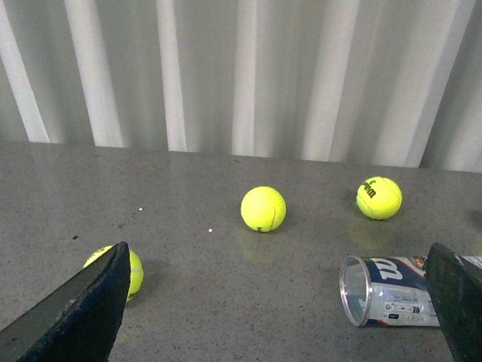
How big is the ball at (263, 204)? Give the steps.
Physical span ≈ 6.6 cm
Edges: (263, 186), (263, 231)
Span in pixels = 231 − 186 = 45 px
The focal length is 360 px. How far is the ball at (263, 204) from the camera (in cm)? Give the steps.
Distance = focal length × physical span / span in pixels = 360 × 6.6 / 45 = 52.8 cm
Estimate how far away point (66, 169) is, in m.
0.686
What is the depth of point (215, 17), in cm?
64.1
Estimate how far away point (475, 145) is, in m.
0.719
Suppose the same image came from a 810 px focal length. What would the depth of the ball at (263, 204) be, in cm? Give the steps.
Distance = focal length × physical span / span in pixels = 810 × 6.6 / 45 = 118.8 cm
